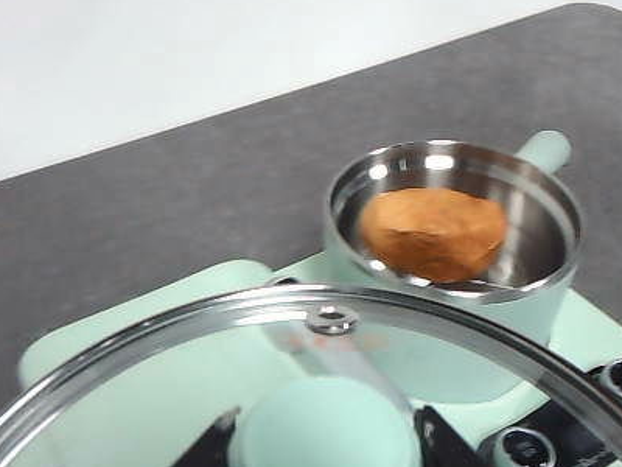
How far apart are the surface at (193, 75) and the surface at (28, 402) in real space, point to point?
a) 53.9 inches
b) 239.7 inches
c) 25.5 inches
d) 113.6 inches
c
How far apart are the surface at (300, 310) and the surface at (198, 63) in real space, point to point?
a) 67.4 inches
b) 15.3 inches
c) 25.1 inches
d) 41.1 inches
c
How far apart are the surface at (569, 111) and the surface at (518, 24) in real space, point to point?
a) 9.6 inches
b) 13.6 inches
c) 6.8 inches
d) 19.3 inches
a
